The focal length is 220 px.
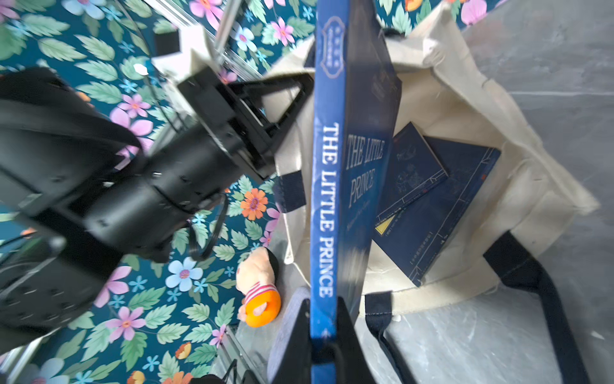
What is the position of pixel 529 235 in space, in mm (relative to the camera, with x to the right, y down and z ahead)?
(213, 45, 215)

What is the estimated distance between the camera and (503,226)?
231mm

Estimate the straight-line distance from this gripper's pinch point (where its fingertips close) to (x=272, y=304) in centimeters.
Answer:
43.1

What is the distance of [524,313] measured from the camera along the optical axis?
20.2 centimetres

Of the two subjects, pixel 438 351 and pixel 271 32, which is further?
pixel 271 32

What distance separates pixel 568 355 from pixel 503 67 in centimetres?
34.6

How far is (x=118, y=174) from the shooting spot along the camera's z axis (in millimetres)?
159

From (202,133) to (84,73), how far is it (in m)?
0.627

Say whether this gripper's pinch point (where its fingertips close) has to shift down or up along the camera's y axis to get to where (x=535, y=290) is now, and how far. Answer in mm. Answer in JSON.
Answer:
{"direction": "down", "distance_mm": 38}

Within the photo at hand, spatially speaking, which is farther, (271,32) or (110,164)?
(271,32)

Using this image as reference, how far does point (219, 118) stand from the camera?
0.469ft

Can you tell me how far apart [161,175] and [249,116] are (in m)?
0.077

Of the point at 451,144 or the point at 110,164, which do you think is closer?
the point at 110,164

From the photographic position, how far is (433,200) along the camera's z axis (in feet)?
0.967

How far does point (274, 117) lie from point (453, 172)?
0.792 feet

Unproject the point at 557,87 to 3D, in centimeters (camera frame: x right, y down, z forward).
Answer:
(29.4, -11.3, 26.0)

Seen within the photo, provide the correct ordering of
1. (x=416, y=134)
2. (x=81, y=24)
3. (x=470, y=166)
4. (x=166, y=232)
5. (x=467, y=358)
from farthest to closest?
1. (x=81, y=24)
2. (x=416, y=134)
3. (x=470, y=166)
4. (x=467, y=358)
5. (x=166, y=232)

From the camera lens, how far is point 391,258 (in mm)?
317

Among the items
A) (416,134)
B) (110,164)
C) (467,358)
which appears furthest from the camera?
(416,134)

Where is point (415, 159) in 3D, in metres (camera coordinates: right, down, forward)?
(0.148, -0.038, 0.321)

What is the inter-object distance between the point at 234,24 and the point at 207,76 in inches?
23.55

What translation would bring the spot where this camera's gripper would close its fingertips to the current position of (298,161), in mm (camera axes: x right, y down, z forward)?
(-17, -73, 104)

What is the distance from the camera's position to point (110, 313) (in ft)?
1.764

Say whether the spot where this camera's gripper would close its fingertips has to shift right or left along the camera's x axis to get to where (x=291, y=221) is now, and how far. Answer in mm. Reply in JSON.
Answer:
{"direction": "left", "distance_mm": 25}

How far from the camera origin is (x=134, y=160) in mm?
161

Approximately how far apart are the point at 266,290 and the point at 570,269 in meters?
0.467

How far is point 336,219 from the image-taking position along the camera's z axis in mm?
65
